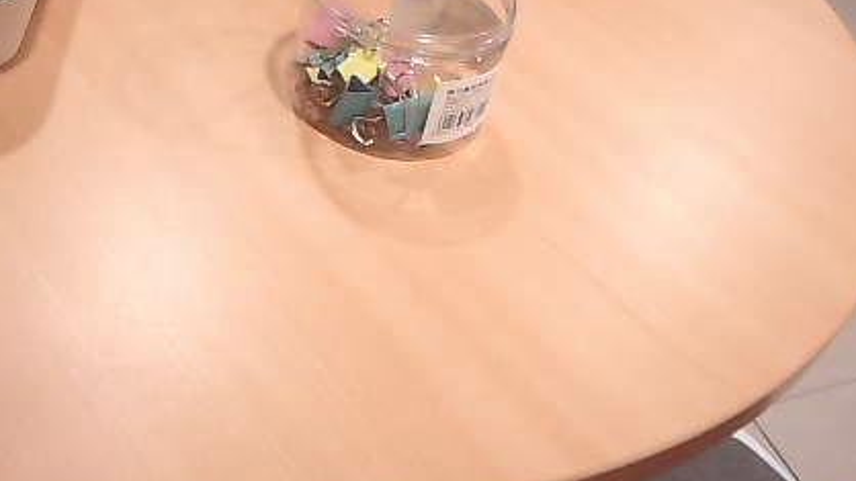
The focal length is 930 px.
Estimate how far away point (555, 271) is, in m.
0.40
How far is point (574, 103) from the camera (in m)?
0.51
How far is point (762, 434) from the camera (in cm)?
130.7
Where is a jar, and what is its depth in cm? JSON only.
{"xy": [406, 19], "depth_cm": 45.2}
